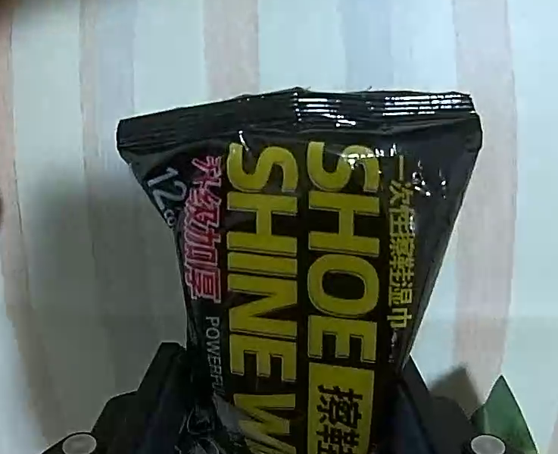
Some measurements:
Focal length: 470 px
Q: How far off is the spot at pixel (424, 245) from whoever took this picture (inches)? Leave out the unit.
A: 3.1
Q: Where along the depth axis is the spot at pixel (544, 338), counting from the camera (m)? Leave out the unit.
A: 0.112
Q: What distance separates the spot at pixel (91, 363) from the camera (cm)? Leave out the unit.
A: 13.6
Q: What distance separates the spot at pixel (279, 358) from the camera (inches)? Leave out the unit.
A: 3.4
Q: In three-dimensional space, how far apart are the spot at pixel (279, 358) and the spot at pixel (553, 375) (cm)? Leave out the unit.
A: 8.5
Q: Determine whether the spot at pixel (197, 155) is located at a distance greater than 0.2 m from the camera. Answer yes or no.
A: No
